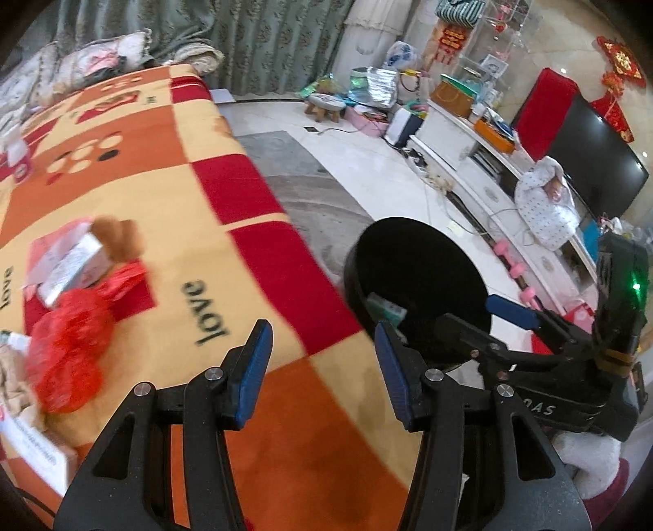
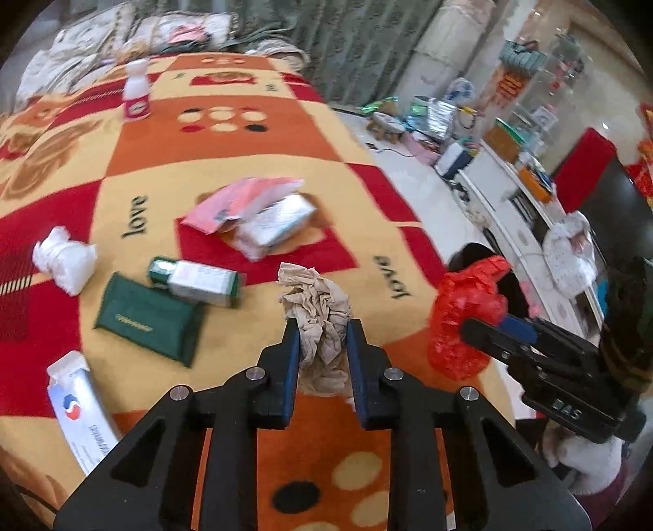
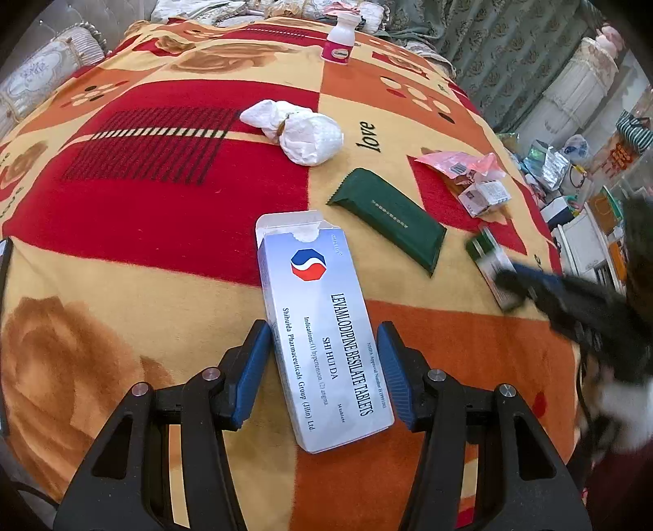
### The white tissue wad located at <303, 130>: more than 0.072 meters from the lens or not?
Yes.

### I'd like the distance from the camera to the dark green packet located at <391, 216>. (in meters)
~0.17 meters.

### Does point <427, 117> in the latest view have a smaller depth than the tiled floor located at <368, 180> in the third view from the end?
Yes.

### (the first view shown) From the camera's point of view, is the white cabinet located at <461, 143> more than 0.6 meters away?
Yes.

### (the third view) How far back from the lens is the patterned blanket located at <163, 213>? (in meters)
~0.13 meters.

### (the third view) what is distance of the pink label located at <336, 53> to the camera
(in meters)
~0.32 meters.

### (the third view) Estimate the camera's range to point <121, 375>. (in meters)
~0.09 meters.

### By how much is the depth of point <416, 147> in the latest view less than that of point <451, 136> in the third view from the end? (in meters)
1.03 meters.

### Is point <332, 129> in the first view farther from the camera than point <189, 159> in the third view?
Yes.

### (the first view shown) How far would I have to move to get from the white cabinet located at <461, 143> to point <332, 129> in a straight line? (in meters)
~0.86 meters.

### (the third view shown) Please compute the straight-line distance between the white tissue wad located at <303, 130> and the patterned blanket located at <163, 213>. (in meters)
~0.11 meters.

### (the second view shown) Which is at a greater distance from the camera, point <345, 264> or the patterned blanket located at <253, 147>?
The patterned blanket located at <253, 147>.

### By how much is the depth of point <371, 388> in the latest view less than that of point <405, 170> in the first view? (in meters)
1.36 meters.

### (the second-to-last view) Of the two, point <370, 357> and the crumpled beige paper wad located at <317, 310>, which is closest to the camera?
Point <370, 357>.

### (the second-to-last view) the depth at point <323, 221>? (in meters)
~0.27 meters.

